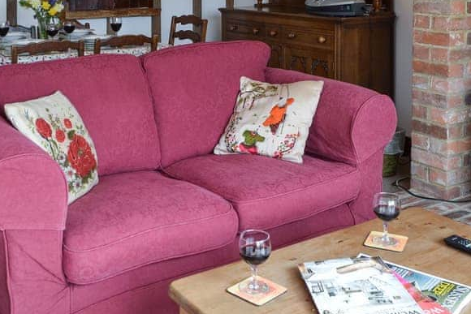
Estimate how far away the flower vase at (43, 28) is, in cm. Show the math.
Edge pixels: (42, 17), (44, 39)
Physical size ≈ 13.7 cm
Apparent size = √((44 − 42)² + (39 − 17)²) = 22 px
Focal length ≈ 710 px
Depth = focal length × physical size / apparent size = 710 × 13.7 / 22 = 442.1 cm
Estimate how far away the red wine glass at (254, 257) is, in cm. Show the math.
Edge pixels: (252, 229), (257, 292)
Physical size ≈ 17.0 cm
Apparent size = √((257 − 252)² + (292 − 229)²) = 63 px
Depth = focal length × physical size / apparent size = 710 × 17.0 / 63 = 191.6 cm
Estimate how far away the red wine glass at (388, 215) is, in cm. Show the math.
Edge pixels: (389, 192), (382, 245)
Physical size ≈ 16.8 cm
Apparent size = √((389 − 382)² + (245 − 192)²) = 53 px
Depth = focal length × physical size / apparent size = 710 × 16.8 / 53 = 225.1 cm
